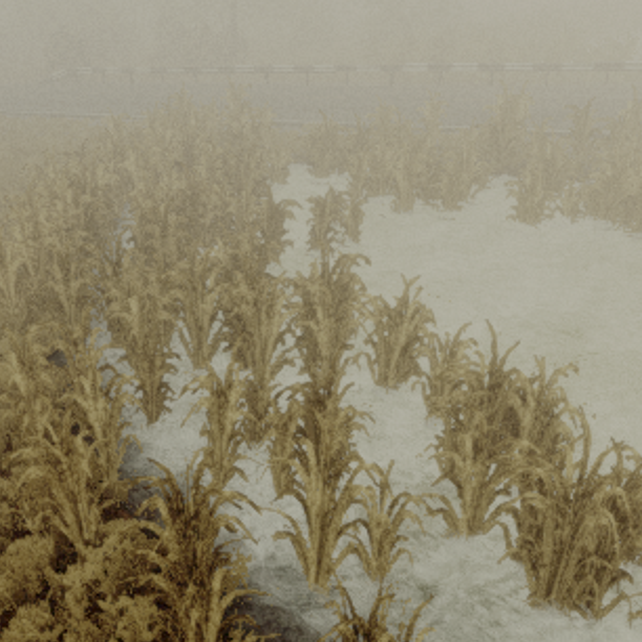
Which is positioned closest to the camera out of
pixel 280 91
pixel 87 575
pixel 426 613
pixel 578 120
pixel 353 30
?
pixel 87 575

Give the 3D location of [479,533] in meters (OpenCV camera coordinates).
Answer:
(1.52, 2.15, 7.00)

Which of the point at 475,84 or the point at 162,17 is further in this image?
the point at 162,17

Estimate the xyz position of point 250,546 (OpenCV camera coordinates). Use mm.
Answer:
(-767, 2340, 6842)

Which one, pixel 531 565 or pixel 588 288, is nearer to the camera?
pixel 531 565

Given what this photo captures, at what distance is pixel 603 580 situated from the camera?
237 inches

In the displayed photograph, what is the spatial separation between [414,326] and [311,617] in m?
4.33

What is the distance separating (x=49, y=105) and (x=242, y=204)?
65.9 feet

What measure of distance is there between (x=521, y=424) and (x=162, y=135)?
13323mm

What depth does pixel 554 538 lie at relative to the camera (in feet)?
19.7

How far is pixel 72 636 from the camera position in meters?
5.16

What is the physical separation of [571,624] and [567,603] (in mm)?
469

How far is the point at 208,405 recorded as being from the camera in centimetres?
676

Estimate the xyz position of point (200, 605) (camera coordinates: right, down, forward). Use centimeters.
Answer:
(-86, 197, 451)

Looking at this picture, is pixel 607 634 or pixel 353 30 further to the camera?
pixel 353 30

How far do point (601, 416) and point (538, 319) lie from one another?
2.87 m

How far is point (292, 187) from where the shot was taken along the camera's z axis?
756 inches

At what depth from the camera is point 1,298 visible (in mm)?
10440

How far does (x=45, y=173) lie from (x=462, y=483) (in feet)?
42.5

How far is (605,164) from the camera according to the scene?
1478 cm

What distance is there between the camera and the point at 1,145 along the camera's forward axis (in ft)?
69.5

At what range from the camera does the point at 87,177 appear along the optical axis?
14.0 m

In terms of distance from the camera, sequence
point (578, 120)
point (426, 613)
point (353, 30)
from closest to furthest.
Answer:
1. point (426, 613)
2. point (578, 120)
3. point (353, 30)
